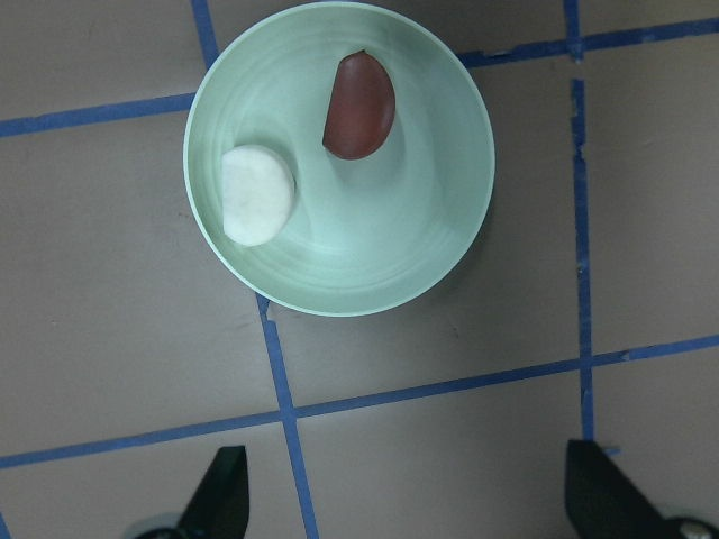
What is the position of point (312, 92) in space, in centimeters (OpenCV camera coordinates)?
(-3.3, -11.7, 34.2)

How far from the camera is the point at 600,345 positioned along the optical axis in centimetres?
41.3

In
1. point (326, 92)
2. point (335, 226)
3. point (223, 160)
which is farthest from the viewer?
point (335, 226)

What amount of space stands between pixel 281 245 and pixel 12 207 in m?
0.180

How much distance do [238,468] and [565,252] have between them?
0.320 m

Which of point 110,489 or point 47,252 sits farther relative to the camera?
point 110,489

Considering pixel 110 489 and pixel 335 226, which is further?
pixel 110 489

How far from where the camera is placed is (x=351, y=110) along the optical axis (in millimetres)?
308

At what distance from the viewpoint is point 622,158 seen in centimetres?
37.3

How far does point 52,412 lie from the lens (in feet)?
1.282

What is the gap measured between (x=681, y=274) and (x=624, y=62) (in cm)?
16.7

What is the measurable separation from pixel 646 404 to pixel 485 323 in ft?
0.527

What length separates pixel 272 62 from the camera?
1.080 feet

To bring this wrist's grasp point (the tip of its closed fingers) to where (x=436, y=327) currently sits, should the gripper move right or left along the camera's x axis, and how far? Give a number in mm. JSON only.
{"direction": "right", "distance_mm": 44}

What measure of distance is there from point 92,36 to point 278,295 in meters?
0.200

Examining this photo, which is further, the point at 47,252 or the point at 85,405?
the point at 85,405

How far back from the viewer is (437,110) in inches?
13.56

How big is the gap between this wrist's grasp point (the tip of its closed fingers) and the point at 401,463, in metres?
0.286

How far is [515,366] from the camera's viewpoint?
0.413 m

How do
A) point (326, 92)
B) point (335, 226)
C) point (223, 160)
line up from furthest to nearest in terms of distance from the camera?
point (335, 226) → point (326, 92) → point (223, 160)

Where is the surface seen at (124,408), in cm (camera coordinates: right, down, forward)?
(-18.0, 10.4, 39.4)

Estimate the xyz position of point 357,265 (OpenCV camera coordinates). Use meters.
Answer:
(-0.003, -0.004, 0.373)

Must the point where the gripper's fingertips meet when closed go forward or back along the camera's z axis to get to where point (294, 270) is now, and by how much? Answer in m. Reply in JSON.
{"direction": "forward", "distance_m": 0.206}

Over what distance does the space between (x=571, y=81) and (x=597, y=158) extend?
0.058m

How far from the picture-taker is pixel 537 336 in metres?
0.407

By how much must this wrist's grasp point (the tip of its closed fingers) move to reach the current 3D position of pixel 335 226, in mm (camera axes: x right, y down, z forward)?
(-32, -89, 206)

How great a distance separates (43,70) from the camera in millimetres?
328
